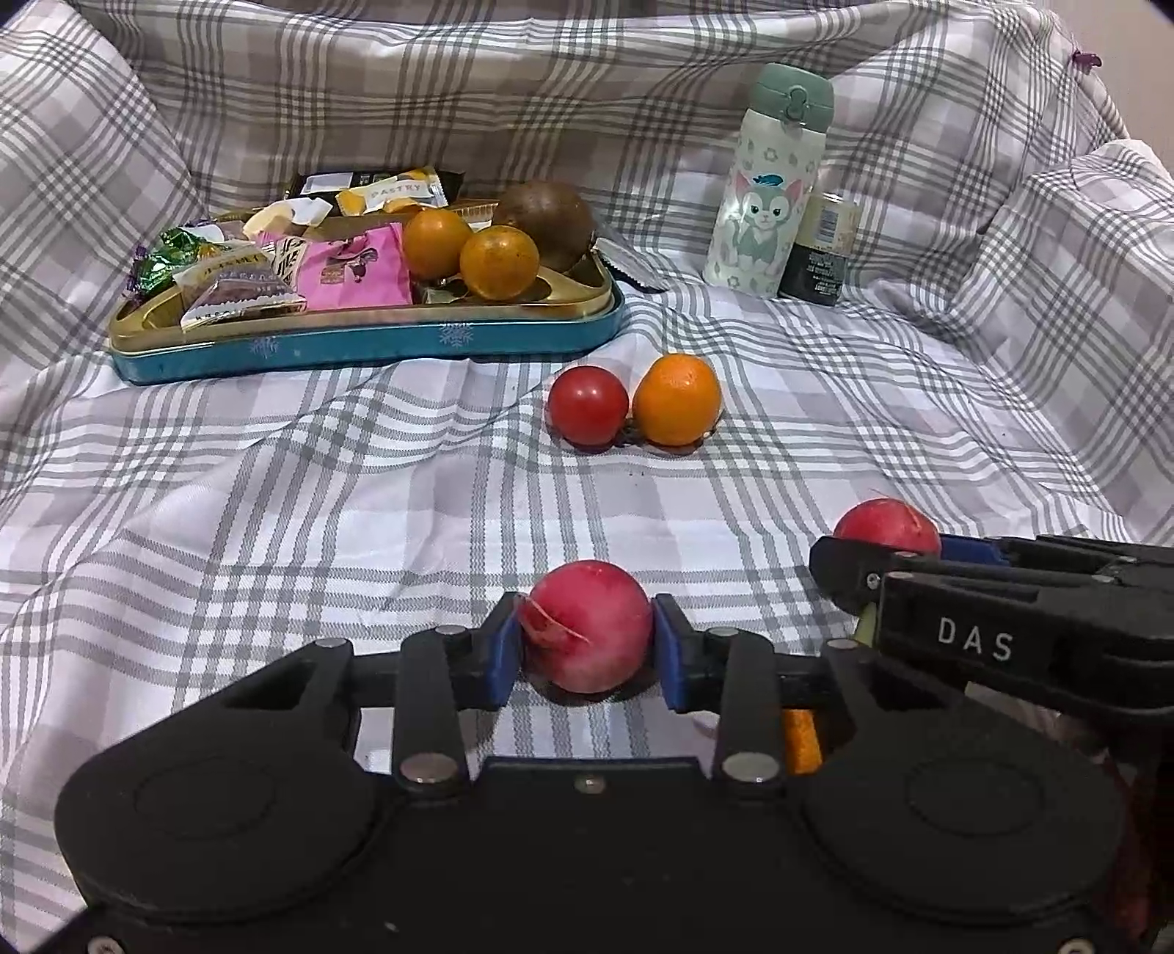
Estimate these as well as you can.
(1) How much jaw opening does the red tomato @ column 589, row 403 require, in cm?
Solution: Roughly 3.4 centimeters.
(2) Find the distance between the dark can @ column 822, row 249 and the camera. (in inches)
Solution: Roughly 15.1 inches.
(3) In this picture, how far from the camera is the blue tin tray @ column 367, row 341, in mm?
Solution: The camera is 246 millimeters from the blue tin tray @ column 367, row 341.
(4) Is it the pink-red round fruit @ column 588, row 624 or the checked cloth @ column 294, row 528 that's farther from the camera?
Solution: The checked cloth, I'd say.
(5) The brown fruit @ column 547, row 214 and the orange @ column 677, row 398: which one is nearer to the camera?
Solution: It looks like the orange is nearer.
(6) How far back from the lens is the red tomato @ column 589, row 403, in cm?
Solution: It's about 22.2 centimeters away.
